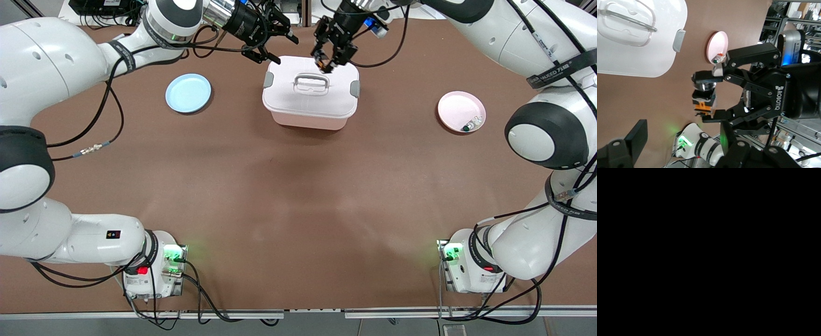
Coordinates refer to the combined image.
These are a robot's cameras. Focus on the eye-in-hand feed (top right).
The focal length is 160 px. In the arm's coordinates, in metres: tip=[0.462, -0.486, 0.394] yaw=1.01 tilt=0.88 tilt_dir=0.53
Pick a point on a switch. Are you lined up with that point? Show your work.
Switch: at (703, 104)
Spot straight below the gripper: (598, 67)
Gap right in the picture ≈ 0.115 m
Gap up in the picture ≈ -0.065 m
Picture right, in the arm's axes = (cos(yaw), sin(yaw)) = (cos(1.01), sin(1.01)) = (0.532, 0.847)
Picture up, in the arm's axes = (-sin(yaw), cos(yaw)) = (-0.847, 0.532)
Move = gap right × picture right + gap up × picture up = 0.115 × (0.532, 0.847) + (-0.065) × (-0.847, 0.532) = (0.116, 0.063) m
New position = tip + move = (0.462, -0.486) + (0.116, 0.063) = (0.578, -0.423) m
Distance to move = √(0.116² + 0.063²) = 0.132 m
Lined up (within 0.02 m)? 0.132 ≥ 0.02, so no
